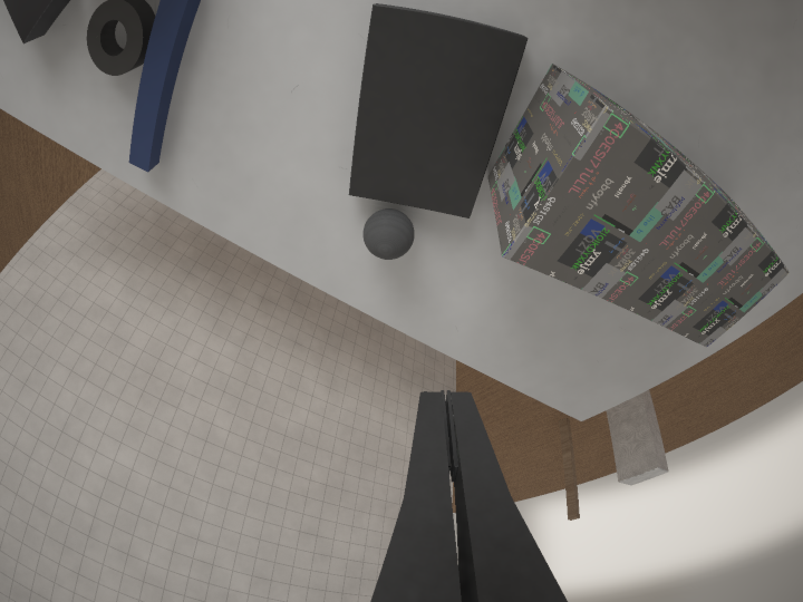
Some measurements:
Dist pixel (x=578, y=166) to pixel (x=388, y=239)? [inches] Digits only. 6.2
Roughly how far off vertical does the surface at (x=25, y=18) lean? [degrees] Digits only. 90
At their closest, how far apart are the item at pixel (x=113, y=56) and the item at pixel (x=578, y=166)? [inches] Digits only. 11.5
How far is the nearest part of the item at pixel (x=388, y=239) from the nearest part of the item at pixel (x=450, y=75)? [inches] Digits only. 0.3
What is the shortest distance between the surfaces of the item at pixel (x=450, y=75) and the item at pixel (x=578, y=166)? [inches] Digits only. 0.3
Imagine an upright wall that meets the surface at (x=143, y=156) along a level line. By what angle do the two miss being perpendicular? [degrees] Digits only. 0
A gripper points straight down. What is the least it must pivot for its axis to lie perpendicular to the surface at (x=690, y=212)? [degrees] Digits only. 0
